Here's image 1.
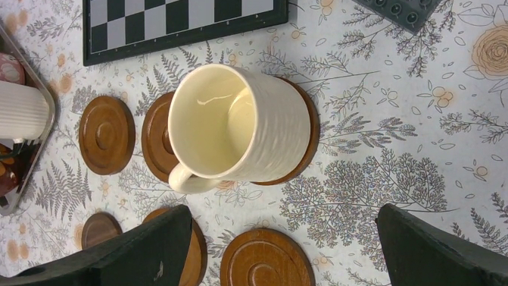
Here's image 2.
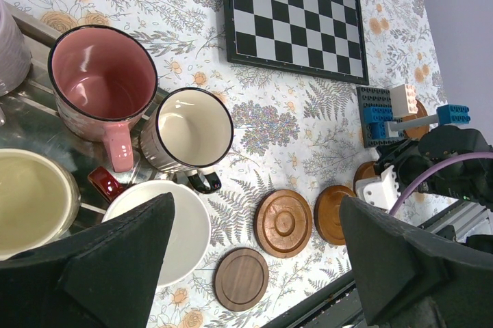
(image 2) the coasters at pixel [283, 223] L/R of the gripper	Right
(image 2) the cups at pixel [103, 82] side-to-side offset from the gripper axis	18.9 cm to the left
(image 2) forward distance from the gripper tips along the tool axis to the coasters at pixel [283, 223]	15.4 cm
